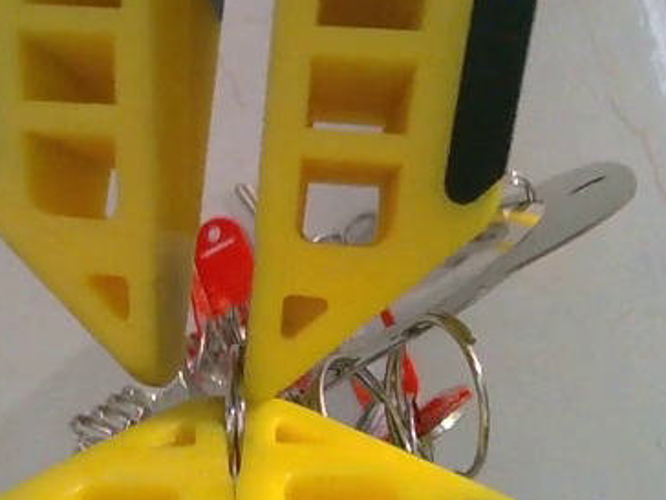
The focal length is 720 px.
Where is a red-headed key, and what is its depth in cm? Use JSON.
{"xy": [222, 268], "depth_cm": 26.4}
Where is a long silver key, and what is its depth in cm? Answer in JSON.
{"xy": [555, 206], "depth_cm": 24.8}
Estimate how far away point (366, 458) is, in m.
0.073
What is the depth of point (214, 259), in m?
0.266
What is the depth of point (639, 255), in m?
0.242
